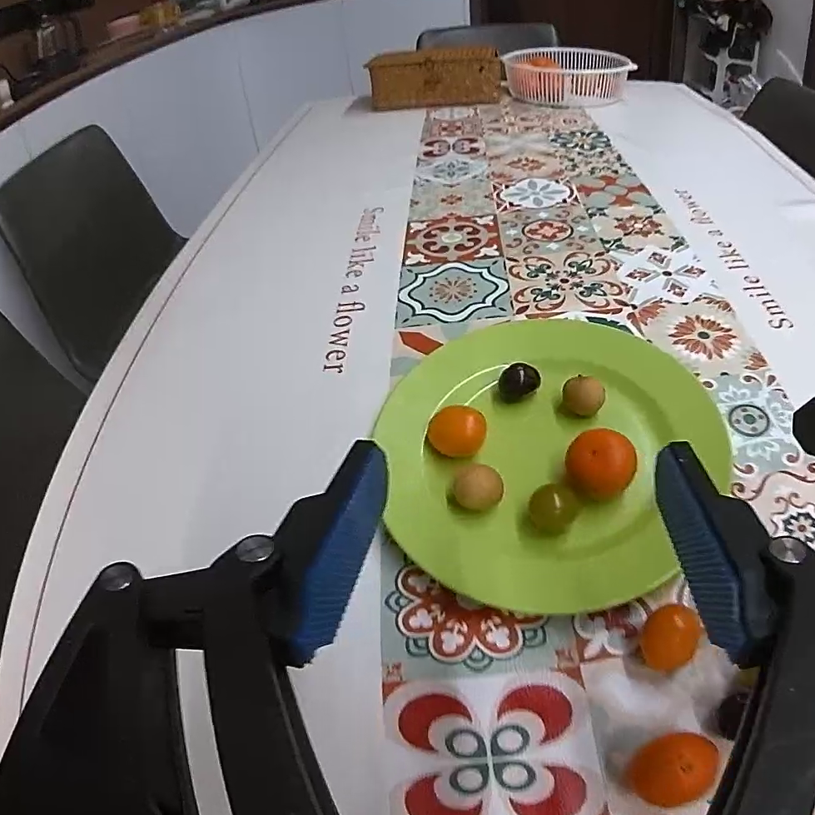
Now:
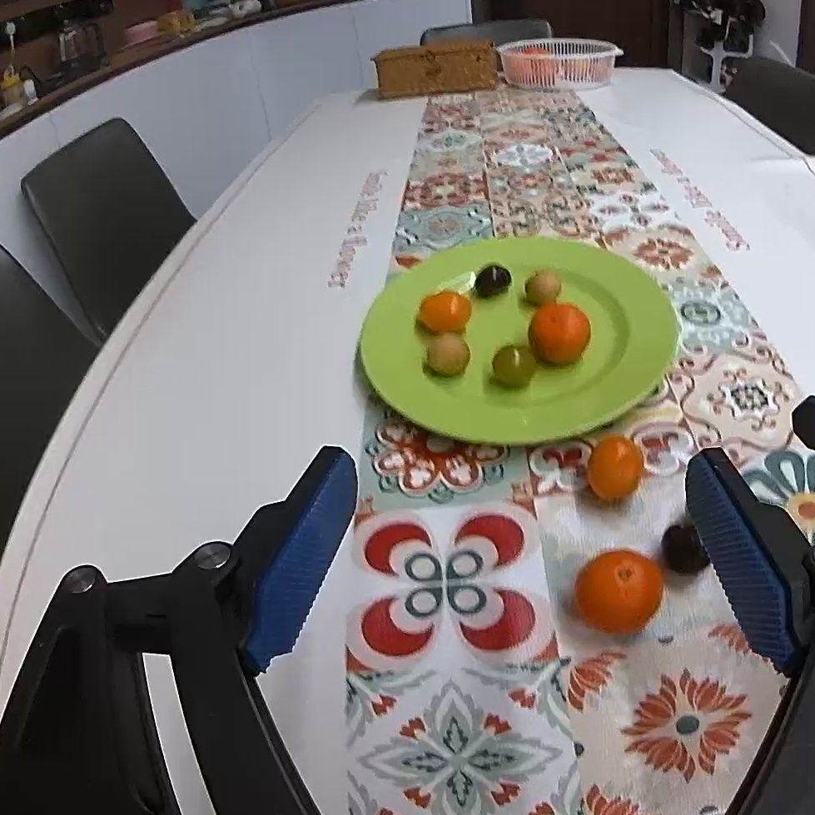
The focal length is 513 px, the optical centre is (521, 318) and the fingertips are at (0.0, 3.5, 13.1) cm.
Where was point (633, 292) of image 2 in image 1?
[676, 396]
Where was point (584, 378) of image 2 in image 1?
[631, 516]
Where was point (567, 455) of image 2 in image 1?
[614, 614]
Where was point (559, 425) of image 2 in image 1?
[607, 592]
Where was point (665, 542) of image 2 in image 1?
[720, 713]
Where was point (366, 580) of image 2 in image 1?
[405, 756]
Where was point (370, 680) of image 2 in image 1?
out of view
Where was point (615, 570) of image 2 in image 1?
[677, 764]
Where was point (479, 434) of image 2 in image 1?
[517, 602]
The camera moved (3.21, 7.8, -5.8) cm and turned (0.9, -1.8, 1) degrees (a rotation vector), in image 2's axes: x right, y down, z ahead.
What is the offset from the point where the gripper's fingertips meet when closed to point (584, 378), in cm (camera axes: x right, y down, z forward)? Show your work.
Match in image 1: (631, 516)
Lens distortion: too large to triangulate
Estimated depth ≈ 32.7 cm
Right of the camera = (x - centre x) · depth / focal length = (584 - 521) · 32.7 / 513 = 4.0 cm
Down from the camera = (y - centre y) · depth / focal length = (378 - 318) · 32.7 / 513 = 3.8 cm
Offset = (right, down, depth) - fingertips = (4.0, 3.8, 32.7) - (0.0, 3.5, 13.1) = (4.0, 0.3, 19.6) cm
Between the fingers? no
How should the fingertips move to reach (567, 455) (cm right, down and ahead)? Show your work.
Match in image 1: (614, 614)
Lens distortion: too large to triangulate
Estimated depth ≈ 28.7 cm
Right of the camera ≈ 2.7 cm
Down from the camera ≈ 7.9 cm
Offset = (right, down, depth) - fingertips = (2.7, 7.9, 28.7) - (0.0, 3.5, 13.1) = (2.7, 4.4, 15.6) cm
Between the fingers? no
